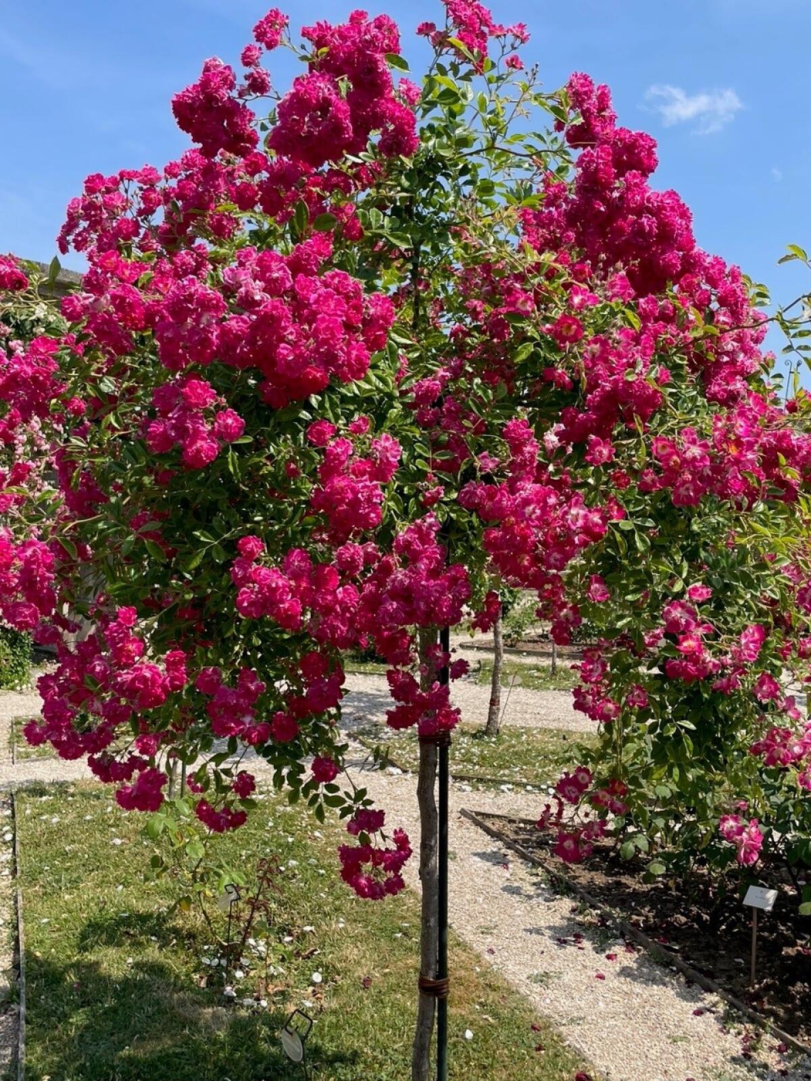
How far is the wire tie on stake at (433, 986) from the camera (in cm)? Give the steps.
Endpoints: (418, 986), (449, 986)
True size ≈ 10.6 cm
Size in the image = 449 − 418 = 31 px
Focal length ≈ 900 px
Distance = focal length × true size / size in the image = 900 × 10.6 / 31 = 307.7 cm
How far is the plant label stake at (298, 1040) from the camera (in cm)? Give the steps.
Endpoints: (309, 1015), (305, 1080)
True size ≈ 21.0 cm
Size in the image = √((309 − 305)² + (1080 − 1015)²) = 65 px
Distance = focal length × true size / size in the image = 900 × 21.0 / 65 = 290.8 cm
